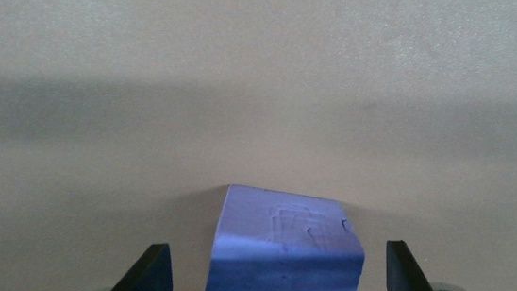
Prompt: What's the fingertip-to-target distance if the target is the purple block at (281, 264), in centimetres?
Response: ~1.8 cm.

